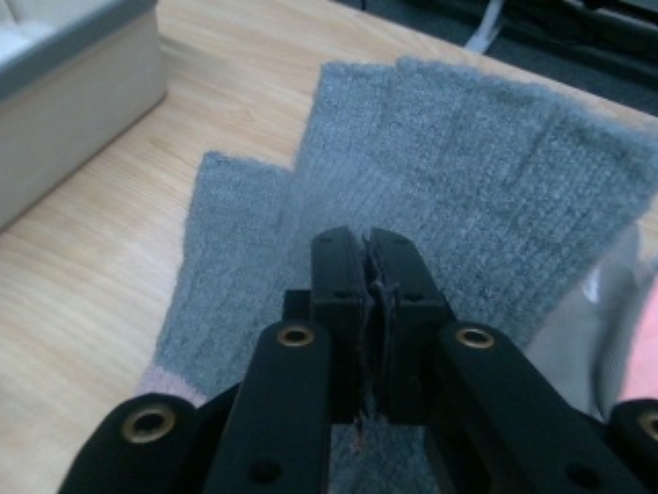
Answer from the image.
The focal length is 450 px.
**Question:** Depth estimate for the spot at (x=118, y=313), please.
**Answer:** 0.235 m

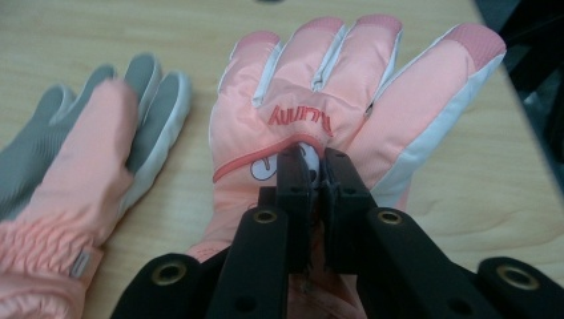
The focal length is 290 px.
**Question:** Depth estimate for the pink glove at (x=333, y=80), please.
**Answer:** 0.134 m

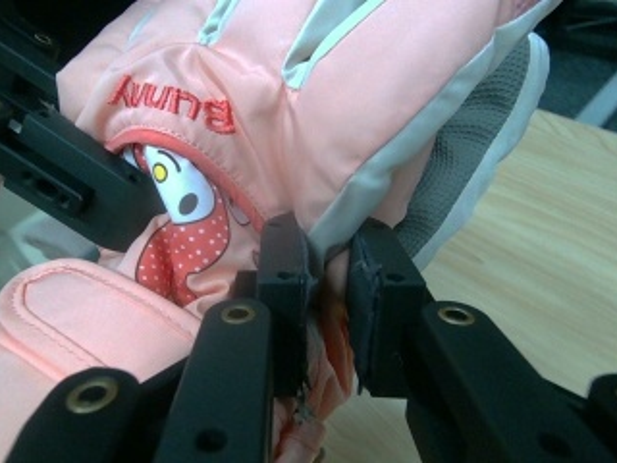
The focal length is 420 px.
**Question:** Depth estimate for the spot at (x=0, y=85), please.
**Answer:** 0.121 m

